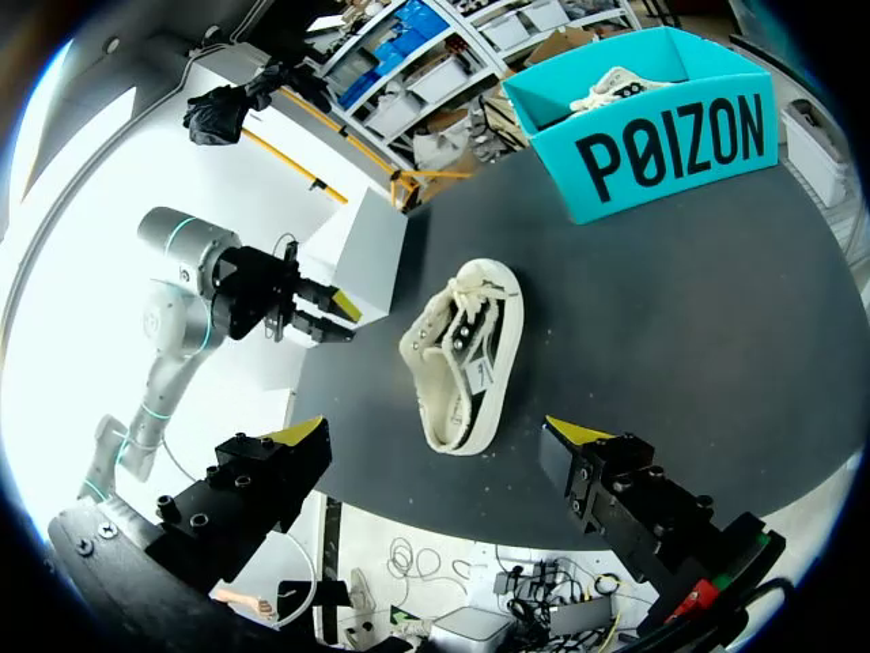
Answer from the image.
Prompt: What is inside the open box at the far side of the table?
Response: A cream-coloured shoe

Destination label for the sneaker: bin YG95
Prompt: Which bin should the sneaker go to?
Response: Bin YG95

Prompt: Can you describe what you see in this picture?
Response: A cream and black sneaker lies on a dark table between the jaws of a gripper, with another robot arm to the left, a turquoise box holding a similar shoe at the back, and cluttered shelves behind.

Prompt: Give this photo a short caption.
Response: Robot grippers around a sneaker on a table

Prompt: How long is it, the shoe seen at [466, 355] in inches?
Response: about 9.6 inches

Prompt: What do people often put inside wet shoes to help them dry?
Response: Crumpled newspaper

